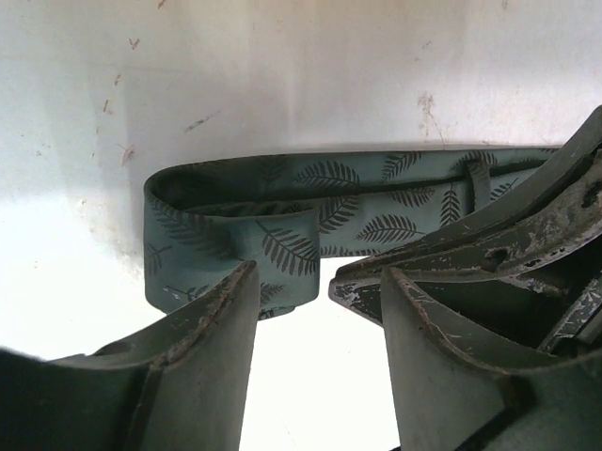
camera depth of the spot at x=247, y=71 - 179 millimetres
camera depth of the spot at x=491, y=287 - 131 millimetres
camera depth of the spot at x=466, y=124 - 235 millimetres
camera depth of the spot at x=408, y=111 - 217 millimetres
